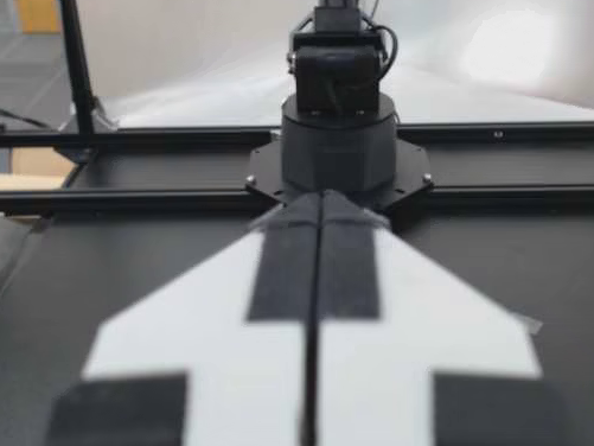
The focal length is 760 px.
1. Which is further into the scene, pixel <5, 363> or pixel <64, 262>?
pixel <64, 262>
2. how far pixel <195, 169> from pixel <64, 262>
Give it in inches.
9.1 inches
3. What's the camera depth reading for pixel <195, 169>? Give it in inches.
36.2 inches
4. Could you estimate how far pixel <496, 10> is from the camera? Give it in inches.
38.2 inches
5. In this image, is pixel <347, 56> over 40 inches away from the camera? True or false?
false
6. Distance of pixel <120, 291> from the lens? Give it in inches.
27.3 inches
